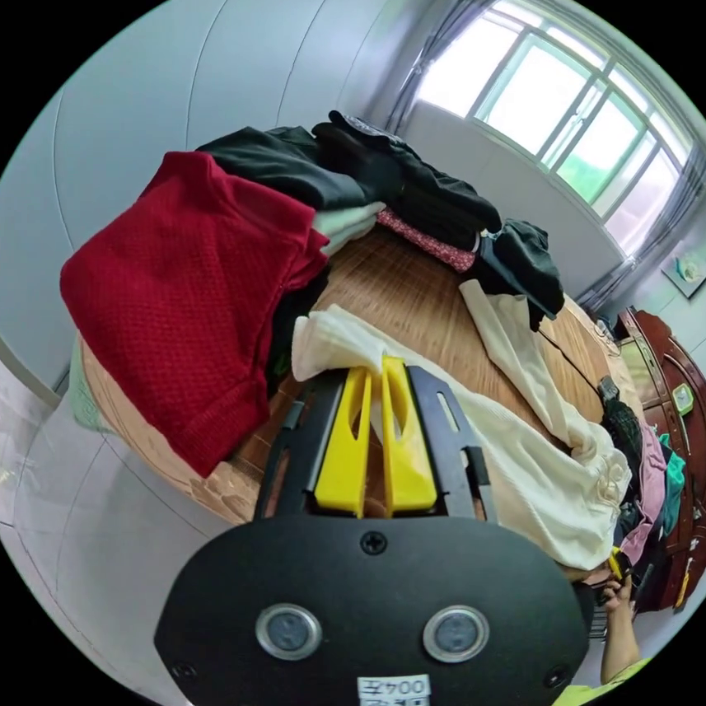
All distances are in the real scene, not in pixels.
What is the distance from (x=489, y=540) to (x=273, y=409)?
0.835 feet

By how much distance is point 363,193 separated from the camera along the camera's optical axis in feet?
1.31

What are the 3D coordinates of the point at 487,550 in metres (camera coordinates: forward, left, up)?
(0.038, -0.032, -0.049)

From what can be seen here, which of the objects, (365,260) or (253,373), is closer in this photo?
(253,373)

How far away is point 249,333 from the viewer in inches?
7.59

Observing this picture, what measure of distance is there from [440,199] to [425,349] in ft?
1.22

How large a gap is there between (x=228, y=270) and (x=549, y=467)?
60.0cm

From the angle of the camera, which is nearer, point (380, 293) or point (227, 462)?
point (227, 462)

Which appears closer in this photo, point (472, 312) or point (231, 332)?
point (231, 332)

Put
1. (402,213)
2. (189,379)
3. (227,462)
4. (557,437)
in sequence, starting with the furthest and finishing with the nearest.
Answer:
(402,213) → (557,437) → (227,462) → (189,379)

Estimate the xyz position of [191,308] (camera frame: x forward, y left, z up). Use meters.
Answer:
(0.178, 0.144, 0.040)

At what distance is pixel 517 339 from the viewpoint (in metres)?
0.51

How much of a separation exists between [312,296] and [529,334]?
1.952ft

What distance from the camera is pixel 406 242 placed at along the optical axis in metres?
0.60

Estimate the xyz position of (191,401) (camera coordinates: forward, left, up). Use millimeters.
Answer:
(149, 121, -34)

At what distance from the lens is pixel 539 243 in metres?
0.53

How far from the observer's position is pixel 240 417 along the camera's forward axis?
165 millimetres

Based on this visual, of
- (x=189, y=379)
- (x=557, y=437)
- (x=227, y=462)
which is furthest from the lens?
(x=557, y=437)

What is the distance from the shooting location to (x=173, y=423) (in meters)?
0.14

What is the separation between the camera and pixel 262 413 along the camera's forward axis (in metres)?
0.19

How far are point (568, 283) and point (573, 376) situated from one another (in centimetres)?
172.8

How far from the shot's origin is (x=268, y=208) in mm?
226

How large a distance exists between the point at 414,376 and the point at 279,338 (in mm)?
188
